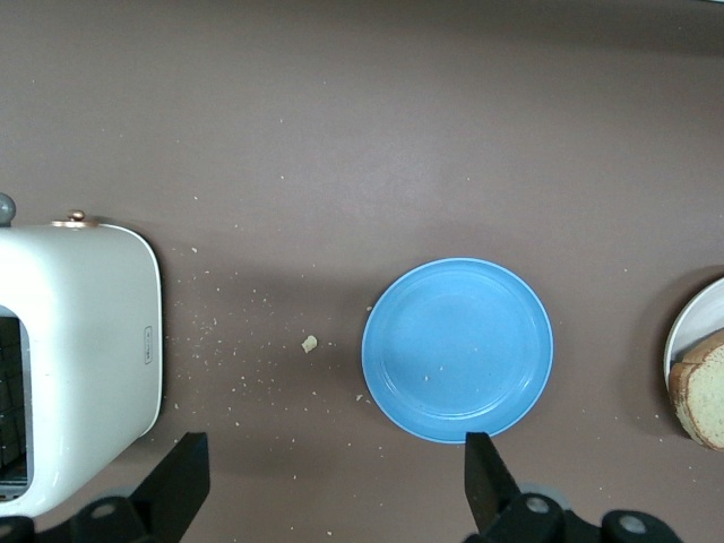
Q1. After mirroring the image left-to-right, is the toaster on the left or right side?
A1. Right.

Q2. Which image direction, left or right, takes a centred tool toward the toaster?
A2. Left.

